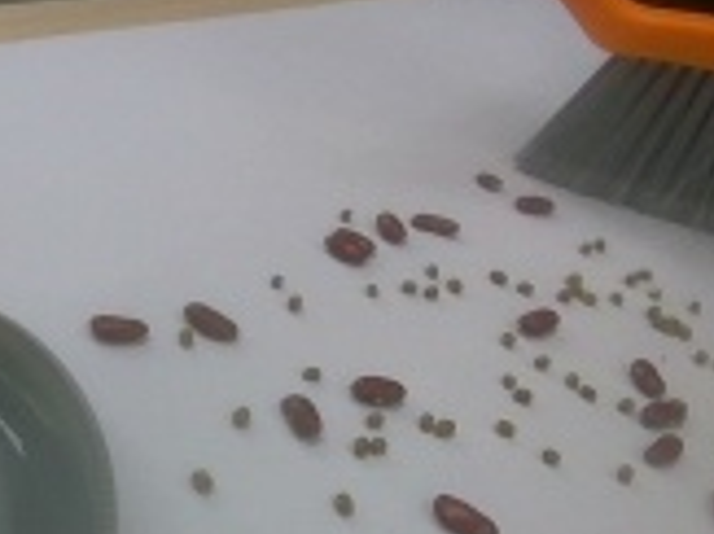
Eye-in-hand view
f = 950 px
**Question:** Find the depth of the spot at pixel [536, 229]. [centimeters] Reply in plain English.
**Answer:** It's 38.6 centimetres away.

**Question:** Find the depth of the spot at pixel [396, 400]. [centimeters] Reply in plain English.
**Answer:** 27.2 centimetres from the camera.

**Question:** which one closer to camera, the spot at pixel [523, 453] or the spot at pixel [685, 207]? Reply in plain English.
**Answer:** The spot at pixel [523, 453] is closer to the camera.

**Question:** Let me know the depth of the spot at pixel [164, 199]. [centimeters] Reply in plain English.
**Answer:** Its depth is about 34.2 centimetres.

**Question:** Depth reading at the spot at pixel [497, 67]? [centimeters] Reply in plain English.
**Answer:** Maybe 54.1 centimetres.

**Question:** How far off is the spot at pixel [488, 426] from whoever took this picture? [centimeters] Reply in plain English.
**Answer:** It's roughly 27.2 centimetres from the lens.

